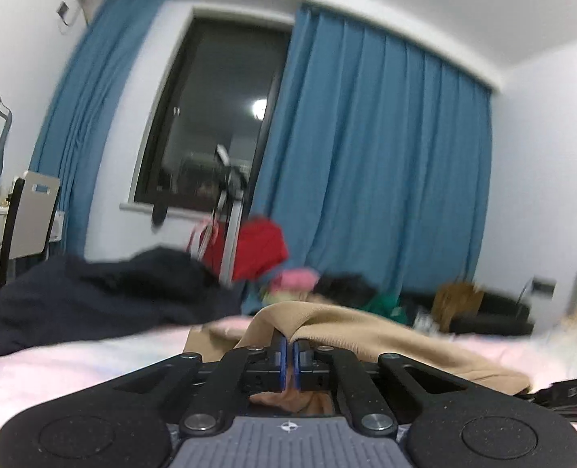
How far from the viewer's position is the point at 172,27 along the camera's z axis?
1632 mm

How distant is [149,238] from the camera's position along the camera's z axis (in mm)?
1687

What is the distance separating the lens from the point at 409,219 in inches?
65.39

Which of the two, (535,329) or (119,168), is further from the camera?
(119,168)

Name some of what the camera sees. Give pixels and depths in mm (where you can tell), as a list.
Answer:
- red cloth [259,251]: 1236 mm
- dark navy garment [97,300]: 404 mm
- chair [28,219]

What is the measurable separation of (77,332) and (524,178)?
233.1 centimetres

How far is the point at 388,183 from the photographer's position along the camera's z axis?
63.83 inches

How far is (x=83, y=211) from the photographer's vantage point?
155.5cm

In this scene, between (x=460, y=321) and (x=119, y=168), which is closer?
(x=460, y=321)

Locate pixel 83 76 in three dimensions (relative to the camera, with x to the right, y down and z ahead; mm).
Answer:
(-1358, -1094, 1464)

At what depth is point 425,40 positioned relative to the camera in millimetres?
1624

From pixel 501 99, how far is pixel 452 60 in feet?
1.753

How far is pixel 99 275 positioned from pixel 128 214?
4.672 ft

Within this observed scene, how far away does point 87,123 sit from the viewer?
150.1 cm

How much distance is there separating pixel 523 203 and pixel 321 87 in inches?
59.11

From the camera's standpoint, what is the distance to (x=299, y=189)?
151.2cm

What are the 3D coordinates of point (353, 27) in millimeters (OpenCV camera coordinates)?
(419, -1360, 1589)
